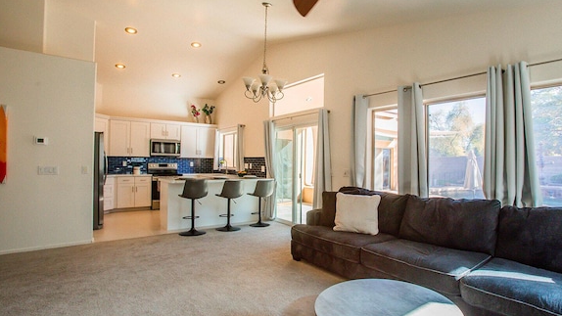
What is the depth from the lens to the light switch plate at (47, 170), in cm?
426.6
